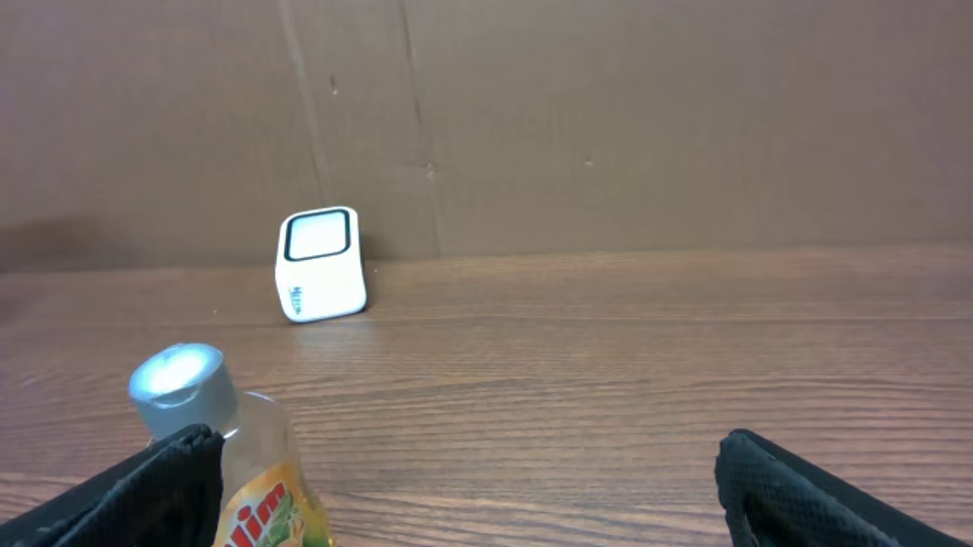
**how far is the bottle cap off the gripper centerline, left or right? Reply in plain English.**
Close to 112 mm to the left.

**Teleop check — nudging the hand 60 mm forward, would it still be short of the bottle cap?**
Yes

